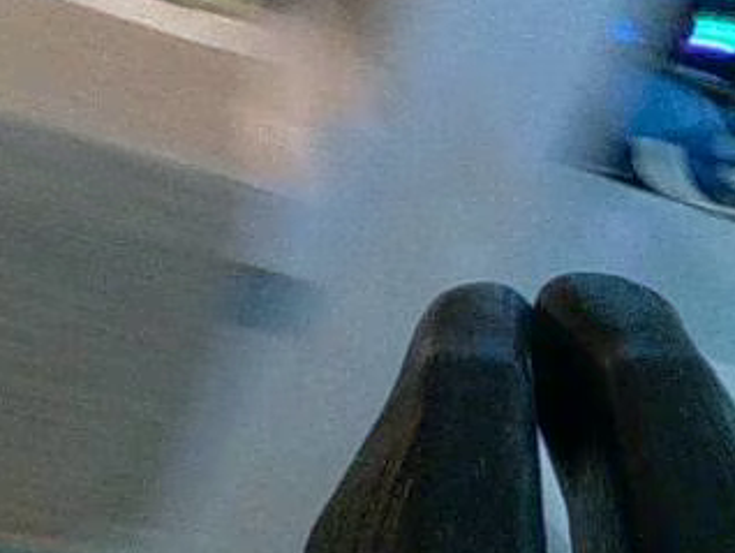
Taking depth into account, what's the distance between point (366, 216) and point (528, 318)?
Around 25.5 cm.
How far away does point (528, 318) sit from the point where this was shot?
Around 9.6 cm.
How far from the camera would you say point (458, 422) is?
Around 7.1 cm.
